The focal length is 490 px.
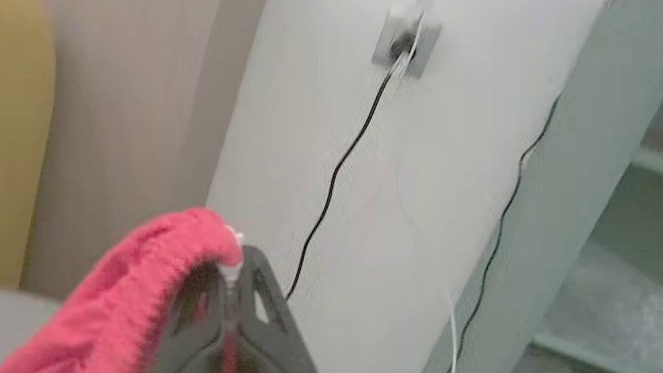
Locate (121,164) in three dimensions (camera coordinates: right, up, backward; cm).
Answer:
(-29.9, 3.4, -66.0)

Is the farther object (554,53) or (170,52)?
(554,53)

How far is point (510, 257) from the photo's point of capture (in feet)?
2.654

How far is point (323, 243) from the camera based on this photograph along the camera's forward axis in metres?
0.953

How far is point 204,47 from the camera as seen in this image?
630 millimetres

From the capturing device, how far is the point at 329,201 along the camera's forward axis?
93.8 centimetres

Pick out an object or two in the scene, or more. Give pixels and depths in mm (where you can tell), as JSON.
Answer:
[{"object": "socket", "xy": [404, 38], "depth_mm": 877}, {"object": "black cord", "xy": [335, 173]}]

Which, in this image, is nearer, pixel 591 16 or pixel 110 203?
pixel 110 203

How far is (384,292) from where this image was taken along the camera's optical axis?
0.969m

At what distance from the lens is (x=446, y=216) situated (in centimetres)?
94.0

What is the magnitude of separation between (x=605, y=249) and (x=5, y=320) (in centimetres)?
94.8

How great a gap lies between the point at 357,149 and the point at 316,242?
0.633 feet

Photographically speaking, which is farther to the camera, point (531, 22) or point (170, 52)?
point (531, 22)

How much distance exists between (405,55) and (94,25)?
0.508 meters

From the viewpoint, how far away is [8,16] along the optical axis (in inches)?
19.45

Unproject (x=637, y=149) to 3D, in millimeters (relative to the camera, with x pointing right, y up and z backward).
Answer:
(348, 41, -644)

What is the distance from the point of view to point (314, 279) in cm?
96.6

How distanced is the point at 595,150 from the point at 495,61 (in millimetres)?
264
